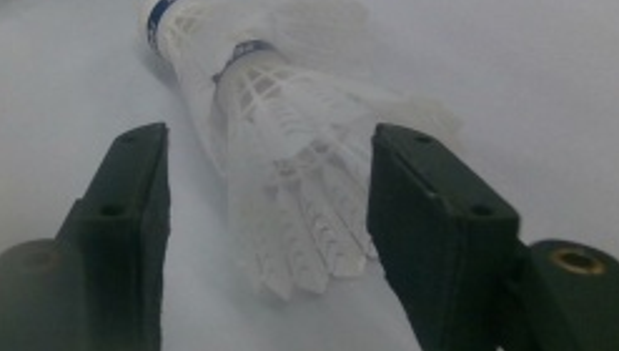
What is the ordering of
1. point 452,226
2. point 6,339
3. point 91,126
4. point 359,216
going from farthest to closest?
point 91,126, point 359,216, point 452,226, point 6,339

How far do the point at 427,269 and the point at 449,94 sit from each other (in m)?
0.119

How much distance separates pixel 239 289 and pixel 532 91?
115mm

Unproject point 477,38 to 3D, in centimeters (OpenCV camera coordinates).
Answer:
(5.8, -4.9, 20.1)

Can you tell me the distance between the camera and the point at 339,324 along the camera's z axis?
6.15 inches

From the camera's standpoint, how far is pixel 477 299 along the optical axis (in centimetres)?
7.7

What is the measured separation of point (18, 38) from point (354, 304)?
0.540ft

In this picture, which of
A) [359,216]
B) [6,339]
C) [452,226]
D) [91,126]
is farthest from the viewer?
[91,126]

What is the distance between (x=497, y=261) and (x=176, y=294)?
0.351ft

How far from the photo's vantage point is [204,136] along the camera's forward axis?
170 millimetres

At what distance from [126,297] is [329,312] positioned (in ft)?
0.302

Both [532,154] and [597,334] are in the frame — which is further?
[532,154]

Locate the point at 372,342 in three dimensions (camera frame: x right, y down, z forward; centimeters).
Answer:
(1.6, 4.4, 15.4)

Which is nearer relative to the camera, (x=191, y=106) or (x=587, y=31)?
(x=191, y=106)

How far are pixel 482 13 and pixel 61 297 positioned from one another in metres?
0.186

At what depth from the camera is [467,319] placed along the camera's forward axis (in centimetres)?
7.8

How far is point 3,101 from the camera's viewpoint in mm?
189

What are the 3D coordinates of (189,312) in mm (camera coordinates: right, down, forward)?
(-35, 39, 157)

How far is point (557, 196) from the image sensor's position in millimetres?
174

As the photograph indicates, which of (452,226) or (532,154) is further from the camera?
(532,154)

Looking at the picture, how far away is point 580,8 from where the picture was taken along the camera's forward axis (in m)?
0.206

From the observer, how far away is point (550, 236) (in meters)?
0.168

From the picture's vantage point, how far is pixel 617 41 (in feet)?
0.654
